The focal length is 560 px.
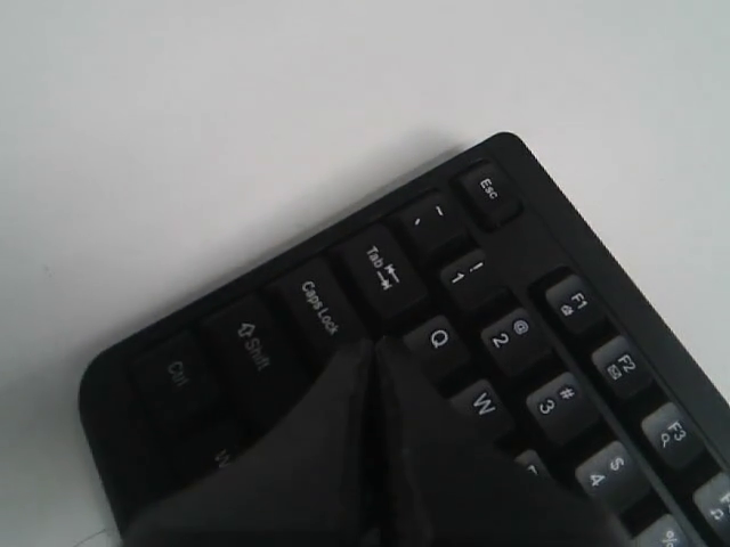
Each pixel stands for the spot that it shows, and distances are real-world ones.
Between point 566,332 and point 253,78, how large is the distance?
125 millimetres

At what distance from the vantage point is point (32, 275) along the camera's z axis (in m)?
0.16

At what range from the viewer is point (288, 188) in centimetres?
17.5

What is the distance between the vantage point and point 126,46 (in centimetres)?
18.6

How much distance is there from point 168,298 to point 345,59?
3.84 inches

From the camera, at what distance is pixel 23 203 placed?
0.547 feet

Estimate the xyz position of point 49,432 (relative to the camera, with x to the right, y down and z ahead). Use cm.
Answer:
(-8.2, 4.7, 14.8)

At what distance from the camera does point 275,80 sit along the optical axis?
7.36 inches

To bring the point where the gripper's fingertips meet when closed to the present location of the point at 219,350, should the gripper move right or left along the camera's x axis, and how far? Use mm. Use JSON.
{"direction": "left", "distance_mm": 38}

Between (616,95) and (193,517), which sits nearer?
(193,517)

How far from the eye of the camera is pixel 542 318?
147 mm

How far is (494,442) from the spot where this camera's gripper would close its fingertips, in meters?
0.04

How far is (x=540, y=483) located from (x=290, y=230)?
0.12 m

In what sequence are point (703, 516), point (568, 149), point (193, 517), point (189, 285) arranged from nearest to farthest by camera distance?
1. point (193, 517)
2. point (703, 516)
3. point (189, 285)
4. point (568, 149)

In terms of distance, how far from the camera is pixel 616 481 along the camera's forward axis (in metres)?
0.13

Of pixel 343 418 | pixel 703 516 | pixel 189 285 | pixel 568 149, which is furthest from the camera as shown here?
pixel 568 149

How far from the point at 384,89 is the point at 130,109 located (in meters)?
0.08

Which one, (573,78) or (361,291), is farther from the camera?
(573,78)

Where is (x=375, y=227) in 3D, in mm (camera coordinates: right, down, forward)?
(3, -6, 152)

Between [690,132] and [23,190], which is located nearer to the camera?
[23,190]

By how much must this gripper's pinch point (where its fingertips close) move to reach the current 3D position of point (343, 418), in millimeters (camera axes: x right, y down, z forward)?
(-5, -9, -39)

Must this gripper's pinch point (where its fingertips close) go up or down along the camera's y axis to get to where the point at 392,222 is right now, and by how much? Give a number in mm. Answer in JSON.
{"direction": "up", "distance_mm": 41}

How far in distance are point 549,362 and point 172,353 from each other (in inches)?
3.71

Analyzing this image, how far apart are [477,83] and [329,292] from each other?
0.314ft

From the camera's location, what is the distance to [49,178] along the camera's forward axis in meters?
0.17

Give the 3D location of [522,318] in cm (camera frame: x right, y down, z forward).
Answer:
(4.1, 1.8, 14.5)

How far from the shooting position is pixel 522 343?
143 mm
